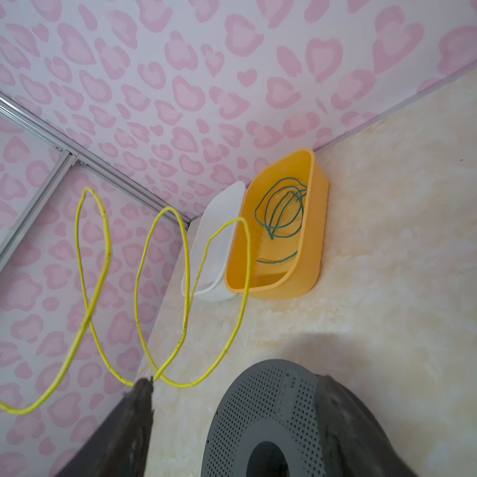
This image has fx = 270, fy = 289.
[request] For alignment with the dark grey perforated spool @ (x=265, y=413), how much vertical motion in the tool frame does the gripper need?
[A] up by 19 cm
[B] down by 19 cm
[reply] [B] down by 19 cm
[request] What forward distance along the gripper's pointing direction separates the fingertips from the dark grey perforated spool @ (x=265, y=413)?
[A] 11 cm
[B] 43 cm
[C] 22 cm
[reply] [A] 11 cm
[request] How far does the camera sit from the orange bin @ (x=317, y=231)?
[A] 40 cm
[B] 63 cm
[C] 15 cm
[D] 25 cm
[reply] [A] 40 cm
